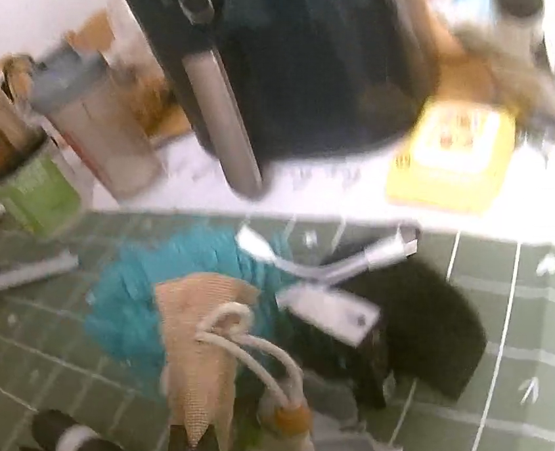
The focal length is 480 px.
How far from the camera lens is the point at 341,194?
43.6 centimetres

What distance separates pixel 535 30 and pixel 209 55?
24.7 centimetres

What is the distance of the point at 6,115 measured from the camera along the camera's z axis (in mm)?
507

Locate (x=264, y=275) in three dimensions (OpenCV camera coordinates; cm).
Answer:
(-0.7, 2.8, 27.9)

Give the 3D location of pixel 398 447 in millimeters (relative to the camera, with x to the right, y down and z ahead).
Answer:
(72, 120, 251)

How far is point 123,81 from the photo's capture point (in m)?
0.710

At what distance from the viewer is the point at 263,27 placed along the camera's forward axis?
0.386 m

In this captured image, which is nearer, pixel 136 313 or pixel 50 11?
pixel 136 313

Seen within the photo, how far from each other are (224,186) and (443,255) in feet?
0.804

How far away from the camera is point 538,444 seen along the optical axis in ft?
0.736

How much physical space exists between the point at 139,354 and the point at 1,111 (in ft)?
1.300

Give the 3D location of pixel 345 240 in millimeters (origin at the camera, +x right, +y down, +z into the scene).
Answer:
(54, 11, 392)

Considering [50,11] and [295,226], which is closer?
[295,226]

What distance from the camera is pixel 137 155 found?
0.525m

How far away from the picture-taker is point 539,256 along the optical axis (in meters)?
0.319

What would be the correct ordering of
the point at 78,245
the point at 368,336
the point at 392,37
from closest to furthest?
the point at 368,336 → the point at 392,37 → the point at 78,245

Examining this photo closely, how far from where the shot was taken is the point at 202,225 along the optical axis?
18.56 inches

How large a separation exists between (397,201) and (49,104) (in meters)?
0.343

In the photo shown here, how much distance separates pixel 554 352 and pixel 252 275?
0.192m

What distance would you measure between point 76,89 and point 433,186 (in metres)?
0.341

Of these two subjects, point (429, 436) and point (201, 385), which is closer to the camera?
point (201, 385)

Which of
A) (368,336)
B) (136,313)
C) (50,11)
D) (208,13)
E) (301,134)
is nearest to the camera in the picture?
(368,336)

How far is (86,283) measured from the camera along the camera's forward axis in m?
0.468
